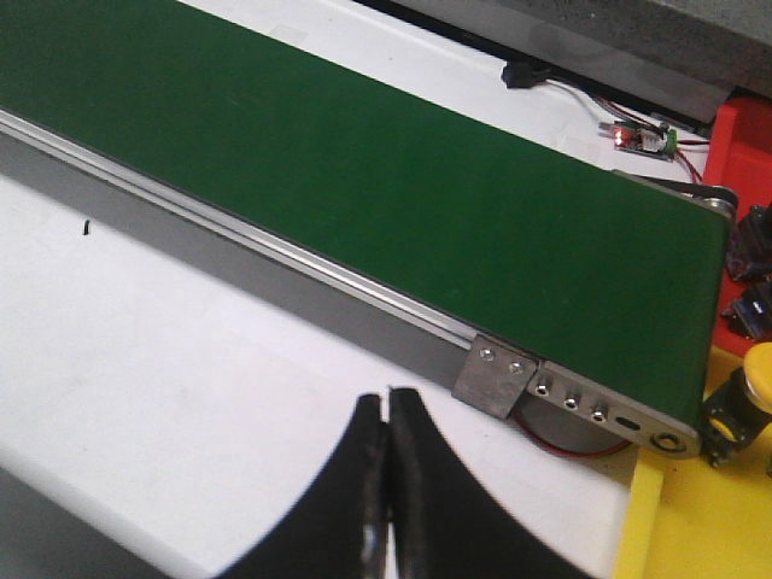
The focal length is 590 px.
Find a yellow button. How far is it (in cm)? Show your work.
Location: (756, 364)
Edges: (757, 345), (757, 404)
Apparent span = 404 - 345 = 59 px
True span: about 2.9 cm
Distance = focal length * true span / apparent span = 590 * 2.9 / 59 = 29.0 cm
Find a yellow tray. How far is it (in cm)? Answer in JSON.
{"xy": [697, 521], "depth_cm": 31.8}
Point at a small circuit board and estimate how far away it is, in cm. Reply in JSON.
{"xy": [639, 139], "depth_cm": 49.1}
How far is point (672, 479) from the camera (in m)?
0.330
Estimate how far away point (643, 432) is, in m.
0.285
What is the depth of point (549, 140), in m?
0.490
